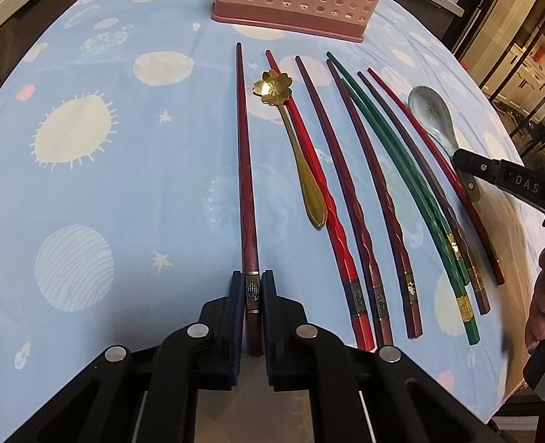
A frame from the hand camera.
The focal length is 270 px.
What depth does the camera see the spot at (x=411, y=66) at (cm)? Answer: 27.3 cm from the camera.
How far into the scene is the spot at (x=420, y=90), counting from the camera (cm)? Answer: Looks like 20.9 cm.
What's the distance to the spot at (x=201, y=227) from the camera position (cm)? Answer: Its depth is about 13.5 cm.
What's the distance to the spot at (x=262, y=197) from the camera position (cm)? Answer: About 14.9 cm from the camera.
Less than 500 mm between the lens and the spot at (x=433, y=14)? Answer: no
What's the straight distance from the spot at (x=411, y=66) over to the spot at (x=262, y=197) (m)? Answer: Somewhere around 0.290 m.
